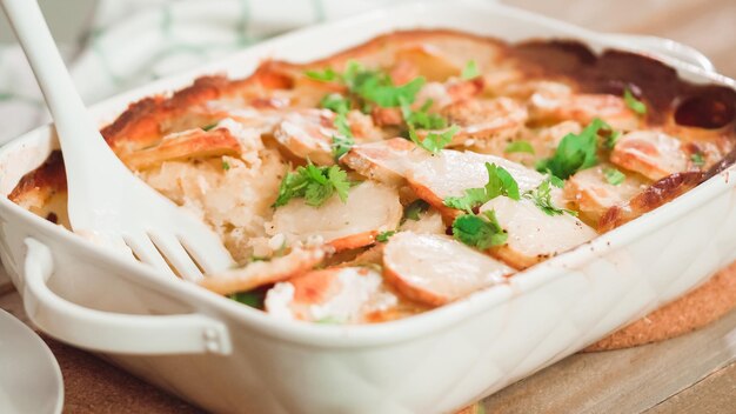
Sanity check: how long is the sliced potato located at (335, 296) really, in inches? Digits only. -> 2.0
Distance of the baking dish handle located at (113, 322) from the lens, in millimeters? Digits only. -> 513
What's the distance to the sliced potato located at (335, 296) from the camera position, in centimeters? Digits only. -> 54.3
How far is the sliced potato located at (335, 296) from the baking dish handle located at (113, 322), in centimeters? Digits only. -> 8.5
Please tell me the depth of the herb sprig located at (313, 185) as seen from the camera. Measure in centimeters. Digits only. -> 62.3
